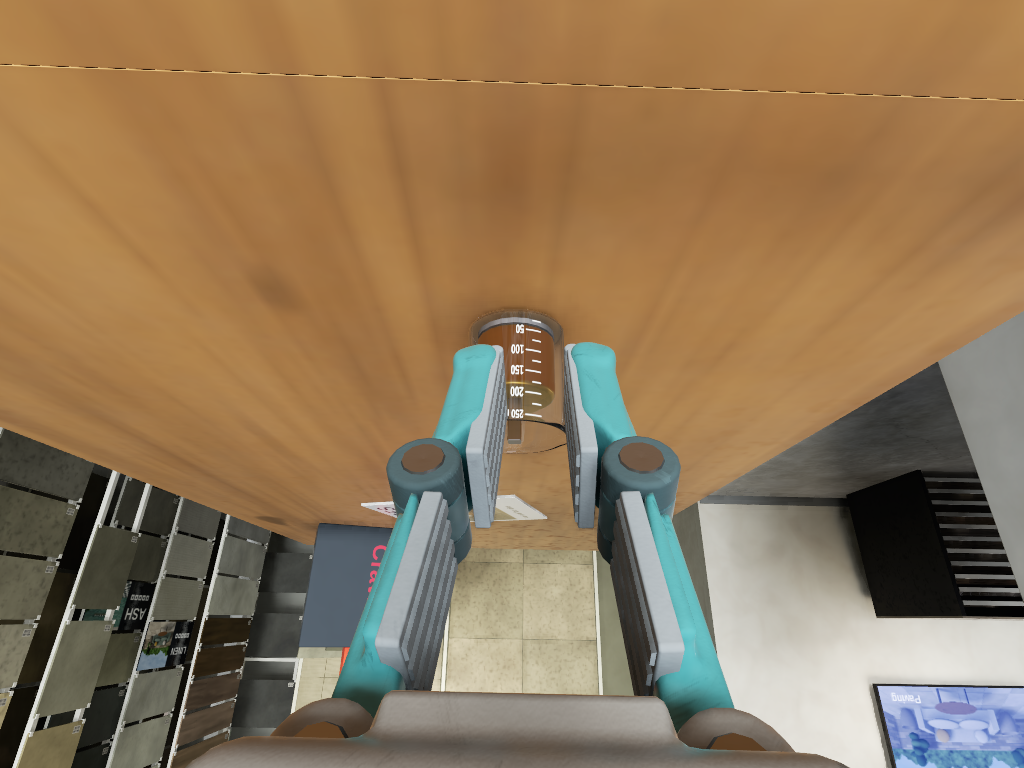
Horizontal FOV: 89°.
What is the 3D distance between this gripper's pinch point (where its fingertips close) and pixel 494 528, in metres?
1.115

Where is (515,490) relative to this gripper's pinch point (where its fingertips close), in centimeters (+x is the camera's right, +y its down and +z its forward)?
(0.0, 16.5, 70.5)

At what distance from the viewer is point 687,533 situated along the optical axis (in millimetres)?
5160

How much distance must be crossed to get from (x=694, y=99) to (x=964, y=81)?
100 mm

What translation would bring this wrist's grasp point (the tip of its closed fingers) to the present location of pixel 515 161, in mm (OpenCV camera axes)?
(-4, -108, 100)

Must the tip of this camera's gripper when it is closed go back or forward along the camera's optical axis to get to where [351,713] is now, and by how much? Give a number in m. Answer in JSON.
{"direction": "back", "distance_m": 0.072}

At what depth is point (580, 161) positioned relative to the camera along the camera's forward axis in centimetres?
23.5

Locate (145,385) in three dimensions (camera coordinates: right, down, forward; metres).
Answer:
(-0.336, 0.001, 0.477)

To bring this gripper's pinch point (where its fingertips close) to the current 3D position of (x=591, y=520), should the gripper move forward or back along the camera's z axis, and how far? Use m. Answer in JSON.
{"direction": "back", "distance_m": 0.020}

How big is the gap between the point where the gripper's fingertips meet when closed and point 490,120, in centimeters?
14.3

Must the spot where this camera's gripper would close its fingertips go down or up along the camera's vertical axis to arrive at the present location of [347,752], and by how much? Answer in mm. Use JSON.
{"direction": "down", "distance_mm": 29}

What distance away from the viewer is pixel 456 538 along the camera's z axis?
10.8 centimetres

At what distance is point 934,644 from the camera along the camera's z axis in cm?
446.4

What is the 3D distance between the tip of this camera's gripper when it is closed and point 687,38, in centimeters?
15.0

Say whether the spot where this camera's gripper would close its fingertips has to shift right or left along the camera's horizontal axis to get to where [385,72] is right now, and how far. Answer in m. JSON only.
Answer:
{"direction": "left", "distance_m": 0.054}

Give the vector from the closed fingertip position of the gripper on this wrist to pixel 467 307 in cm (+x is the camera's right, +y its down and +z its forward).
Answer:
(-3.6, -5.8, 21.2)

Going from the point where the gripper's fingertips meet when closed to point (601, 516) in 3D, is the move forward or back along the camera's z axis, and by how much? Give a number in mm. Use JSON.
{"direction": "back", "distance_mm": 29}

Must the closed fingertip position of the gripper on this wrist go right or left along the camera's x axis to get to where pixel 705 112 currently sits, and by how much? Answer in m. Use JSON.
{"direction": "right", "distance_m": 0.073}

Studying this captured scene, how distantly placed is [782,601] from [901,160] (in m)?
5.269

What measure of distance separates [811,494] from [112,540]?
546.0cm
